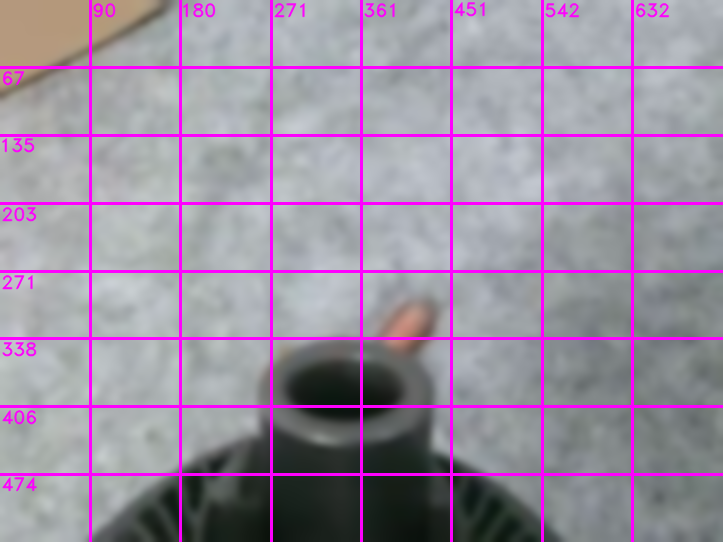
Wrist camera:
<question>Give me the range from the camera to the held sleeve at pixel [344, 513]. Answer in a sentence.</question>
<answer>The held sleeve at pixel [344, 513] has a depth from the camera of 11.2 cm.</answer>
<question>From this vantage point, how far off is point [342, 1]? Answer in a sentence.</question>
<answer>From the viewpoint of this photo, point [342, 1] is 30.0 cm away.</answer>
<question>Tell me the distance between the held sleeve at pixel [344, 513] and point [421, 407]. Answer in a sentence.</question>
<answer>Measured in 3D, the distance from the held sleeve at pixel [344, 513] to point [421, 407] is 1.4 cm.</answer>
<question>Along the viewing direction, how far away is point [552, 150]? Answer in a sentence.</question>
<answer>The image puts point [552, 150] at a depth of 26.1 cm.</answer>
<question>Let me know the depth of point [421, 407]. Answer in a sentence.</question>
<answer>The distance from the camera to point [421, 407] is 11.4 cm.</answer>
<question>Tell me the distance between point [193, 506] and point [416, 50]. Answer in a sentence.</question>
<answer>The direct distance between point [193, 506] and point [416, 50] works out to 19.3 cm.</answer>
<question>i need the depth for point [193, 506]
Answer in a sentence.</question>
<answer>In camera coordinates, point [193, 506] has a depth of 11.7 cm.</answer>
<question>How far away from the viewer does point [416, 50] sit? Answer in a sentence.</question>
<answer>As far as I can tell, point [416, 50] is 28.5 cm from the camera.</answer>
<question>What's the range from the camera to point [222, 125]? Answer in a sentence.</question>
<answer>The camera is separated from point [222, 125] by 29.2 cm.</answer>
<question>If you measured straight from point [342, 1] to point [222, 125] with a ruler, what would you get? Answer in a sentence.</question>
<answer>The actual distance between point [342, 1] and point [222, 125] is close to 5.1 cm.</answer>
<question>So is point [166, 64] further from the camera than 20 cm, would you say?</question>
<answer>Yep.</answer>
